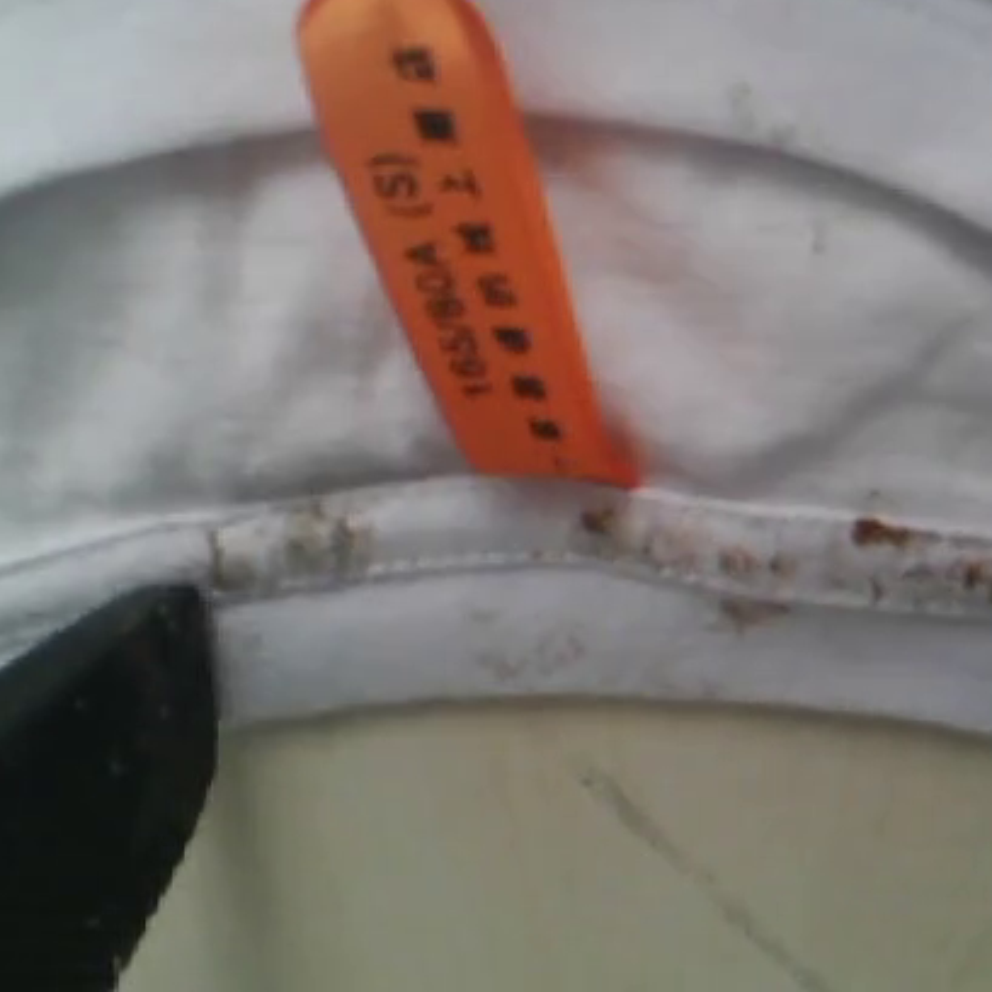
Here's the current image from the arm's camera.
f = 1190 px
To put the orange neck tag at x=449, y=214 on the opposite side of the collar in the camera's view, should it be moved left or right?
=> Right
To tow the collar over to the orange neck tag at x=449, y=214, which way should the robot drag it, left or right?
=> Left
